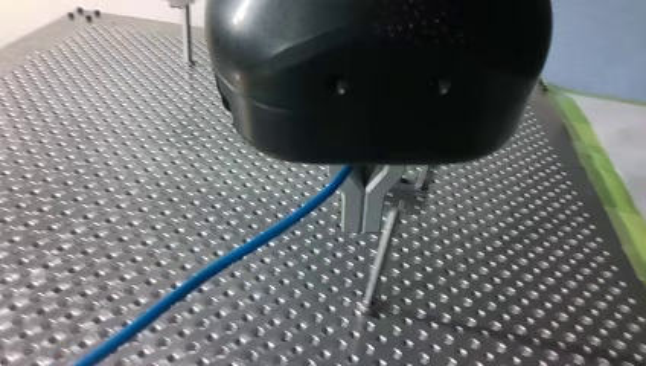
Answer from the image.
Q1. How much distance separates the camera from pixel (291, 234)?
A1. 42.0 centimetres

Q2. Relative to the camera, is pixel (198, 157) nearer than pixel (323, 275)? True or false?
A2. false

Q3. Which is at less depth: pixel (165, 208) or pixel (575, 20)?
A3. pixel (165, 208)

Q4. Pixel (476, 179) — depth?
A4. 53.0 centimetres

Q5. Any idea how far pixel (198, 157) is from pixel (291, 234)?
A5. 15.0 centimetres

